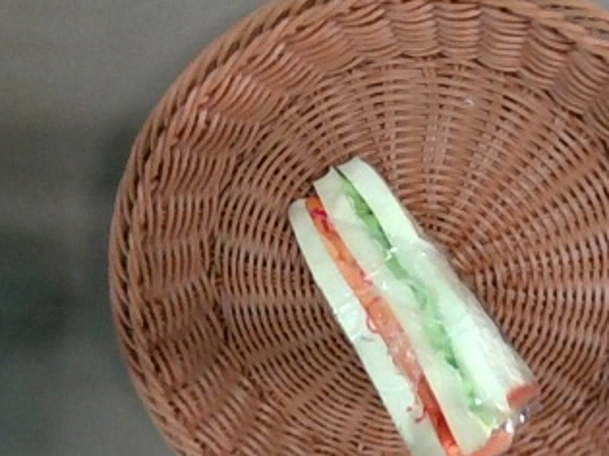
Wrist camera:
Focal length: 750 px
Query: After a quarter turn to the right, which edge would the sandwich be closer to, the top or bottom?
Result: bottom
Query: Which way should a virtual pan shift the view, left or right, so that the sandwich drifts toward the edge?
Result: left
